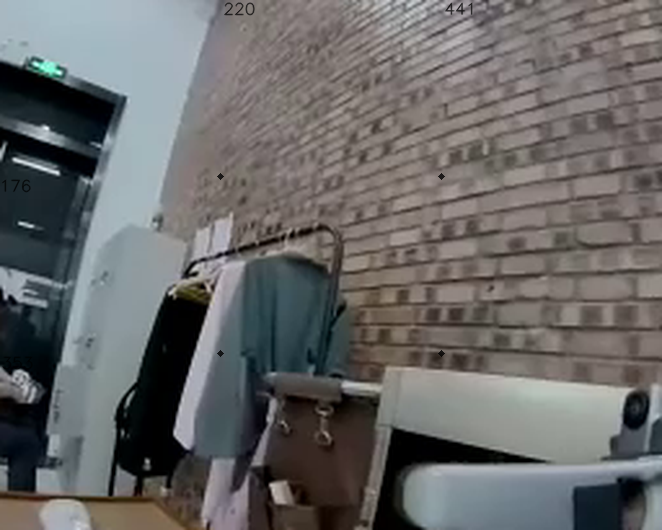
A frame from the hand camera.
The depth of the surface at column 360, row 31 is 1.83 m.
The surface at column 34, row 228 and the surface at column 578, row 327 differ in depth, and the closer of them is the surface at column 578, row 327.
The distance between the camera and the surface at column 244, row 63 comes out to 2.80 m.
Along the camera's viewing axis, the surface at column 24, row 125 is 2.63 m out.
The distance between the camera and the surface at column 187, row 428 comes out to 0.90 m.
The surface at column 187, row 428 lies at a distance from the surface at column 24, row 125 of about 3.16 m.
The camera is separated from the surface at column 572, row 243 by 0.90 m.
